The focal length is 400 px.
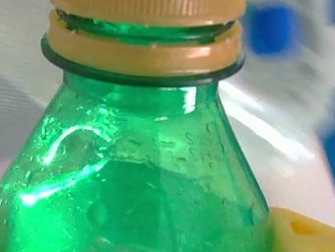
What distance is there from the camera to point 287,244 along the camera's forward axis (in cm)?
7.9

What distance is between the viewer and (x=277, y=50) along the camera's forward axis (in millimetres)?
225

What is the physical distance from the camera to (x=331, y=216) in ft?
2.52

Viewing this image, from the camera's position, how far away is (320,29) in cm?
26.9

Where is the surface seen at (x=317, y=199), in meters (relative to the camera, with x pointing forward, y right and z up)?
(0.781, 0.274, -0.134)

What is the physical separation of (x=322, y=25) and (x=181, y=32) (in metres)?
0.23

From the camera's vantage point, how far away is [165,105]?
73 mm

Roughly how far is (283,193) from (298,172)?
0.169 feet

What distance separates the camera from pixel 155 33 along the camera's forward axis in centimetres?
6.8

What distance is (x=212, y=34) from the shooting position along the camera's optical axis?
7.1cm

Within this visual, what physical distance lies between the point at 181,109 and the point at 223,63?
1.2cm

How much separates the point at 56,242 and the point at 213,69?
0.04 metres

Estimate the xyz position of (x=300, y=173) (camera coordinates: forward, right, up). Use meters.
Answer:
(0.795, 0.251, -0.087)

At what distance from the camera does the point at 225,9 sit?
2.73 inches

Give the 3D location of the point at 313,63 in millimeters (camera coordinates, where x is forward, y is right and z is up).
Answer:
(250, 88, 39)

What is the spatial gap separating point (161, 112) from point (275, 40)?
16.7 centimetres

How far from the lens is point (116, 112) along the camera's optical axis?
0.240 feet
